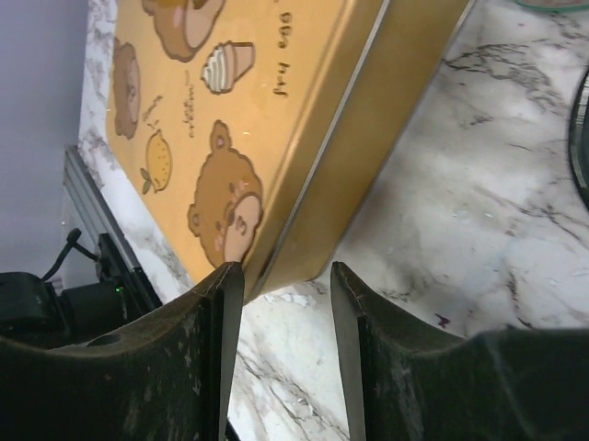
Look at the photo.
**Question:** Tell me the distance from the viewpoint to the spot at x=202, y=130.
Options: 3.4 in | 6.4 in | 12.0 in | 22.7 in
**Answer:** 6.4 in

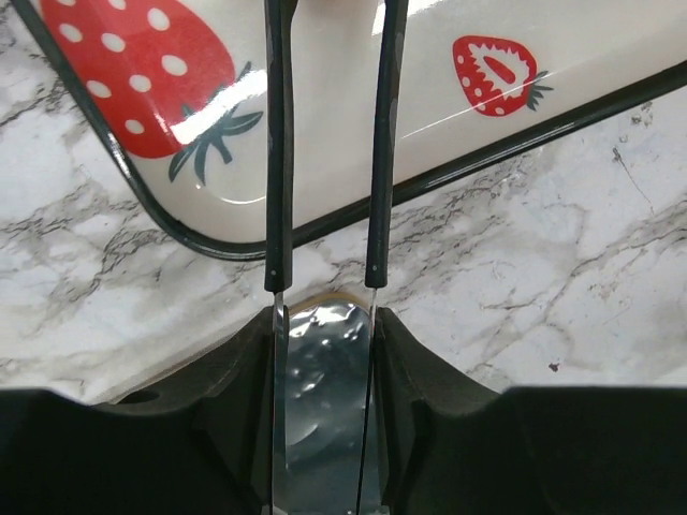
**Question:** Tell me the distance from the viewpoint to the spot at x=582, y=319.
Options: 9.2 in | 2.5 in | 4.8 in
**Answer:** 9.2 in

